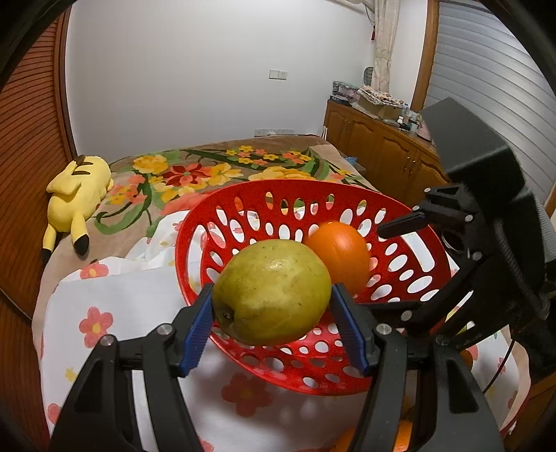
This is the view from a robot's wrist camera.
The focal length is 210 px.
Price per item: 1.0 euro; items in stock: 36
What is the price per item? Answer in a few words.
1.0 euro
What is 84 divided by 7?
84 divided by 7 is 12.
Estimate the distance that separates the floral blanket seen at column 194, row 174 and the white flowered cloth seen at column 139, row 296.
roughly 0.828 m
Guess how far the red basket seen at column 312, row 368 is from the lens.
roughly 0.137 m
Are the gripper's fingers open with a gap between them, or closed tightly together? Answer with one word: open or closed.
Open
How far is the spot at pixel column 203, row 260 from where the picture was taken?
roughly 0.171 m
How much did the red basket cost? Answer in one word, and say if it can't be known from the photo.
Unknown
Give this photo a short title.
Fruit above a red basket
